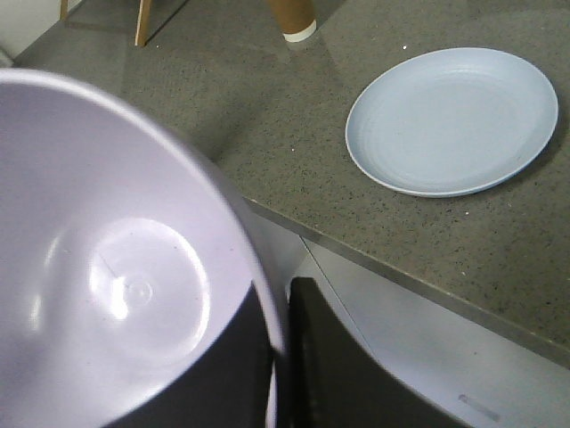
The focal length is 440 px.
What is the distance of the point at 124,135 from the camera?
0.419 ft

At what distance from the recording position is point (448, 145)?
1.596 ft

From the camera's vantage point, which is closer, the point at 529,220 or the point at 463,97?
the point at 529,220

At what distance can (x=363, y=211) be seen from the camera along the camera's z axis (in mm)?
483

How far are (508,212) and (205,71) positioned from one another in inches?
22.13

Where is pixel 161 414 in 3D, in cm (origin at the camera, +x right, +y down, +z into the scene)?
(-1.7, 2.8, 6.0)

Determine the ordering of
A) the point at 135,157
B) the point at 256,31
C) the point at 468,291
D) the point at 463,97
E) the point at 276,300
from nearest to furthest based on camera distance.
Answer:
1. the point at 276,300
2. the point at 135,157
3. the point at 468,291
4. the point at 463,97
5. the point at 256,31

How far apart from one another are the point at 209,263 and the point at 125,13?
3.684ft

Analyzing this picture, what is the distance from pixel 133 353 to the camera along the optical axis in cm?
15.8

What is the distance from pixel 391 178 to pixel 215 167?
0.393 m

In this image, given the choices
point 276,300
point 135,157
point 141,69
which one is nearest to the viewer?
point 276,300

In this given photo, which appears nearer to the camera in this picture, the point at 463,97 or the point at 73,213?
the point at 73,213

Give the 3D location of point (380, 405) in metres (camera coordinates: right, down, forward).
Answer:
(0.013, 0.029, 0.063)

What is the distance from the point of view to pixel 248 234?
0.311 ft

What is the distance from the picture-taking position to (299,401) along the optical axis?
3.21 inches

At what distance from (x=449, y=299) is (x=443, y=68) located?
0.983 feet

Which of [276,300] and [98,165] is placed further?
[98,165]

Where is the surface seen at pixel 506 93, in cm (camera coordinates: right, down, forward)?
(24.4, -12.3, 49.6)

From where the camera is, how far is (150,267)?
157 millimetres

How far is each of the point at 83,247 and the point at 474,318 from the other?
0.366 meters

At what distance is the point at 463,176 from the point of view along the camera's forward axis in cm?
45.2

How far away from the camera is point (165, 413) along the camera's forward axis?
0.060 metres

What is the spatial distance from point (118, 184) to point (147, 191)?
0.43 inches
